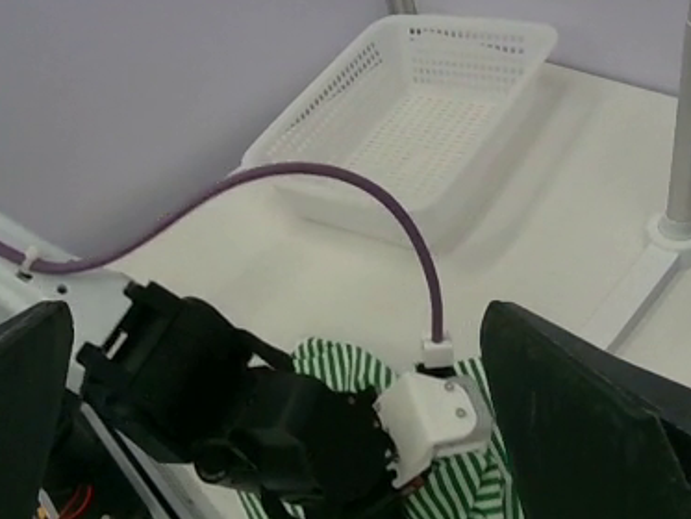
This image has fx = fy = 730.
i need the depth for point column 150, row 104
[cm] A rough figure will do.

94 centimetres

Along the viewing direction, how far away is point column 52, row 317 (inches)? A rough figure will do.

5 inches

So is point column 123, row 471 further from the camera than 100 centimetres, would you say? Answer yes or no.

no

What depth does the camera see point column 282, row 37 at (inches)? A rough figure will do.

40 inches

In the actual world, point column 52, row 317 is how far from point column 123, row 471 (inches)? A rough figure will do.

25 inches

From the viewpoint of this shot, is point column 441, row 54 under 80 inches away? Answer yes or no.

yes

